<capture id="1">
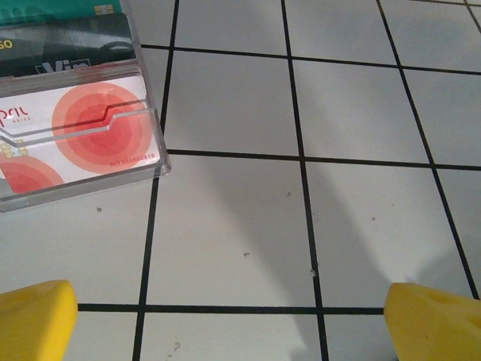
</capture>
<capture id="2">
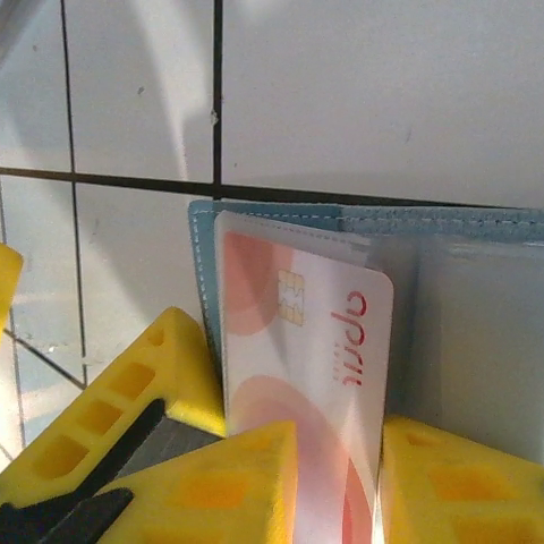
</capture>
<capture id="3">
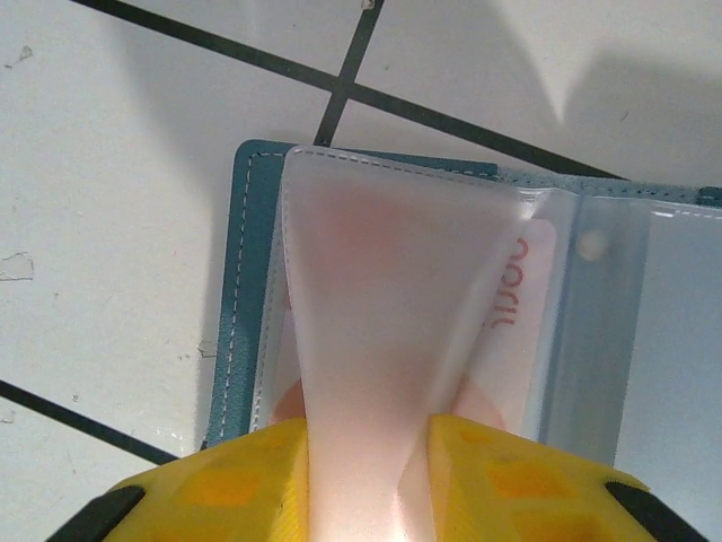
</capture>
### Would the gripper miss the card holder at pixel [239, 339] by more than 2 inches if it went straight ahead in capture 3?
Nope.

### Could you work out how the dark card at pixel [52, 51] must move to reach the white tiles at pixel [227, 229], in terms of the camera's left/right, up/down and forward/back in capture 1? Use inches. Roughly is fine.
Right by 4 inches, down by 4 inches and forward by 1 inch.

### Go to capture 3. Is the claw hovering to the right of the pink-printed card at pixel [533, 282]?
Nope.

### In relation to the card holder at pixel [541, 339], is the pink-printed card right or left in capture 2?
Left.

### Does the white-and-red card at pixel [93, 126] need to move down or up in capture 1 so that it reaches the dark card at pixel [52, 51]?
Up.

